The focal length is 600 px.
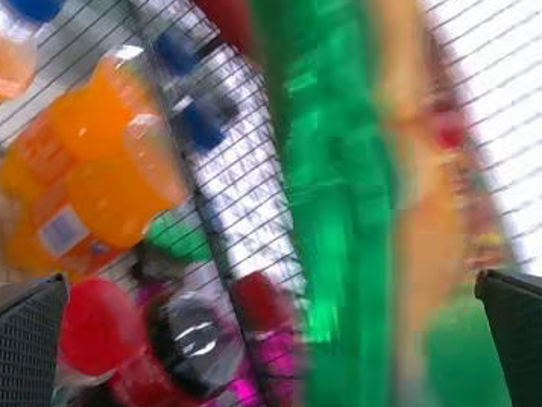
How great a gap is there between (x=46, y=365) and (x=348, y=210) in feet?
0.18

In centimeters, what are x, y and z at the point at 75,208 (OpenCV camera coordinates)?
(-11.9, 0.3, 35.5)

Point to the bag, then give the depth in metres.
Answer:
(357, 242), 0.103 metres

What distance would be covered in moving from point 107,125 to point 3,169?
0.09m

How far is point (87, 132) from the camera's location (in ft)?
1.24

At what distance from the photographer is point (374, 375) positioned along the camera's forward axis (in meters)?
0.10

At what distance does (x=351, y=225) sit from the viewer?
0.341ft

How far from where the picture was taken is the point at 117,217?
35.9 centimetres

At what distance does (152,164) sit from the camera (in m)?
0.36

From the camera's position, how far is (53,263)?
36.7 centimetres

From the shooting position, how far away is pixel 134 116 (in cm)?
37.6

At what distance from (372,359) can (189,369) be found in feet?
0.70

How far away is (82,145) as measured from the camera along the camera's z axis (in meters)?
0.38

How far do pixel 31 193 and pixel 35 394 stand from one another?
341 millimetres

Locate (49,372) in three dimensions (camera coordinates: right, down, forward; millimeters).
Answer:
(-35, 26, 89)
